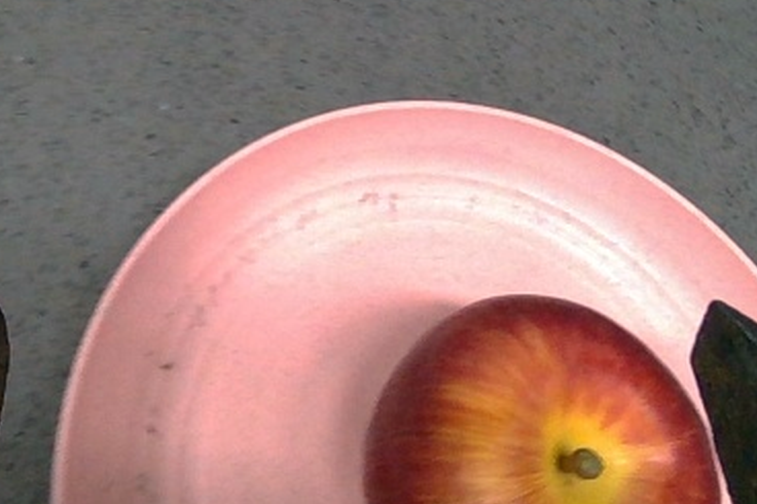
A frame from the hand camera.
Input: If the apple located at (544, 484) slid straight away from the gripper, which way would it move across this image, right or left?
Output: right
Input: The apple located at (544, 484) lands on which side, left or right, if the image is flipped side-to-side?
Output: left
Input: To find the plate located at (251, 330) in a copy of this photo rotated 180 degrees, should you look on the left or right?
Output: right
